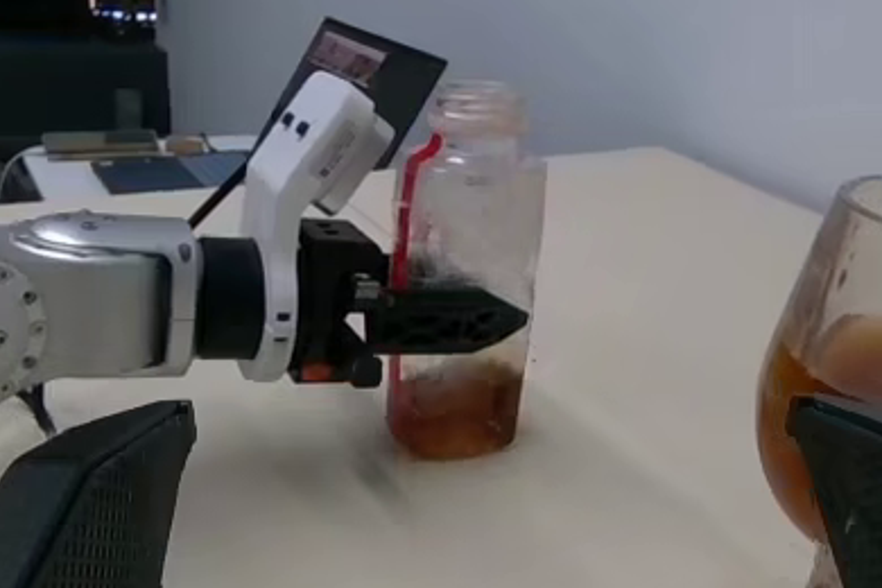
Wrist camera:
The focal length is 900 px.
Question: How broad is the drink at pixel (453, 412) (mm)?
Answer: 56 millimeters

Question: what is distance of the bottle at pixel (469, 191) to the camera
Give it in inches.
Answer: 13.1 inches

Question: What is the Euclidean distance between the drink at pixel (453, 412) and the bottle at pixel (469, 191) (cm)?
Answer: 9.7 centimeters

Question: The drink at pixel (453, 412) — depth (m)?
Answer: 0.378 meters

